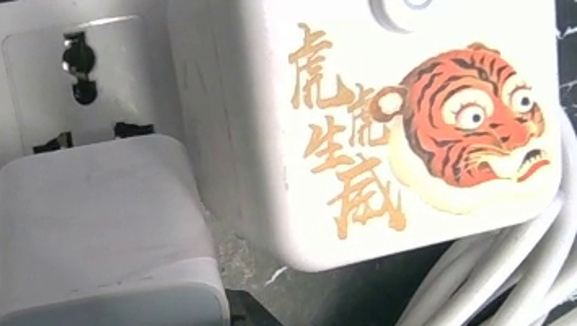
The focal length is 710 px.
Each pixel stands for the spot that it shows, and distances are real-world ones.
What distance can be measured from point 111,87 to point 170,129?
0.058ft

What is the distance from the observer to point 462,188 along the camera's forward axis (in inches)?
5.08

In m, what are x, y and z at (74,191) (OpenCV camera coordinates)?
(-0.040, 0.005, 0.129)

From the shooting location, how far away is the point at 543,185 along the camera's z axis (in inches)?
5.32

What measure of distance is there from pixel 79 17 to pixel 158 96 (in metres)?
0.026

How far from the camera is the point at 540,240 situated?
20.8cm

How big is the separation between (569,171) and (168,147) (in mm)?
123

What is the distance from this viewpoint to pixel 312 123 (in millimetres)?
118

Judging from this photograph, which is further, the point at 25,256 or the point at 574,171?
the point at 574,171

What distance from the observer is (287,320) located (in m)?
0.224

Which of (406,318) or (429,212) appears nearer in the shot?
(429,212)

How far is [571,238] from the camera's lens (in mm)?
209

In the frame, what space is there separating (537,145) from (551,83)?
0.011 m

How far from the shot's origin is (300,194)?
0.119 meters

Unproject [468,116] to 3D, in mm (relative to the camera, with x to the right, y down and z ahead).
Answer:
(29, -7, 127)

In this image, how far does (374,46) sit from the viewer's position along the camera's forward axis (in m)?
0.120

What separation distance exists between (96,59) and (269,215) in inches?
2.68

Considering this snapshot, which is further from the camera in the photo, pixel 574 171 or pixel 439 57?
pixel 574 171

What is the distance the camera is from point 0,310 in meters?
0.108

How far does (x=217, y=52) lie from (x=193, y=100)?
27 mm

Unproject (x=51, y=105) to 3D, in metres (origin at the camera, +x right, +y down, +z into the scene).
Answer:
(-0.055, -0.014, 0.160)
